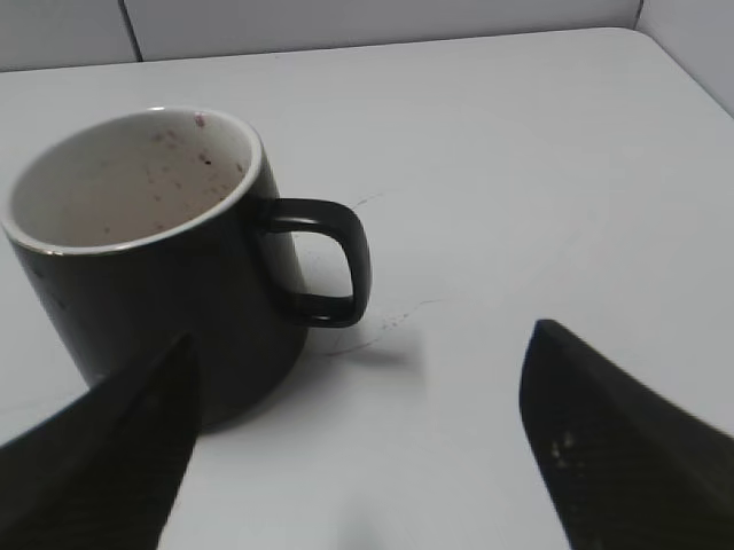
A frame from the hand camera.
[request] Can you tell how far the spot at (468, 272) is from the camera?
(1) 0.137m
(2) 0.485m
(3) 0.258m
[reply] (3)
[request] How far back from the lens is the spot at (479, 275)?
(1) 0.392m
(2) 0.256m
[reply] (2)
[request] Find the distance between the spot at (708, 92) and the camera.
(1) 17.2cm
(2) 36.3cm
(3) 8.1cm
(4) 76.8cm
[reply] (2)
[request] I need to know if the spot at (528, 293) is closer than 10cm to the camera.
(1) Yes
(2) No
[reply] (2)
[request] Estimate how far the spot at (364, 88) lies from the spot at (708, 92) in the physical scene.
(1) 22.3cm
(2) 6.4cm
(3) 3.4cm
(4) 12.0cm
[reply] (1)
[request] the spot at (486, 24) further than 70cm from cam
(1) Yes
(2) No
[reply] (2)
